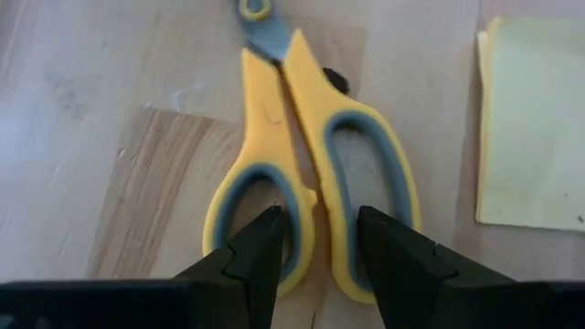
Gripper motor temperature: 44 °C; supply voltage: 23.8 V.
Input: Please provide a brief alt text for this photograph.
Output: Gripper fingers at the handles of scissors
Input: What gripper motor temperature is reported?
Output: 44 °C
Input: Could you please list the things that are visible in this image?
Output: The image shows a pair of scissors, a pale yellow paper-like square, black gripper fingers and a wooden-looking surface.
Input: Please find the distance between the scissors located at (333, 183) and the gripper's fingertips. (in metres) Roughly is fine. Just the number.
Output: 0.02
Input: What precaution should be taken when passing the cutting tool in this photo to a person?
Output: It should be kept closed and offered with the handles toward the recipient.
